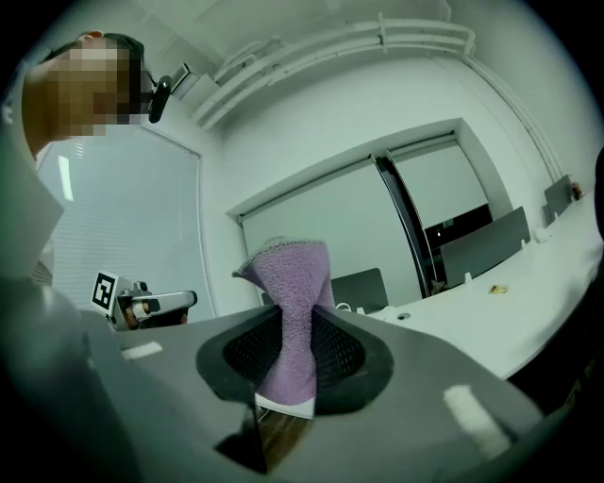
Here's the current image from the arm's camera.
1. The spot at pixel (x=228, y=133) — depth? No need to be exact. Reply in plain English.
The distance between the lens and the spot at pixel (x=228, y=133) is 1451mm.
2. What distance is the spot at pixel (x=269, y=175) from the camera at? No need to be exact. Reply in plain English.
The camera's distance to the spot at pixel (x=269, y=175) comes out to 1107mm.
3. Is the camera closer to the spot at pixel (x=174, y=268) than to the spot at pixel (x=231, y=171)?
yes
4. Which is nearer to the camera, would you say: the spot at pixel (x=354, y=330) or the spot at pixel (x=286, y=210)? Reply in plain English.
Of the spot at pixel (x=354, y=330) and the spot at pixel (x=286, y=210), the lower depth value goes to the spot at pixel (x=354, y=330).
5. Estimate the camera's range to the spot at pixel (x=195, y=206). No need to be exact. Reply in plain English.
The distance from the camera to the spot at pixel (x=195, y=206) is 1036mm.
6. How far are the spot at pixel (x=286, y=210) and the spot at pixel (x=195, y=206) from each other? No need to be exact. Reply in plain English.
The spot at pixel (x=286, y=210) and the spot at pixel (x=195, y=206) are 781mm apart.
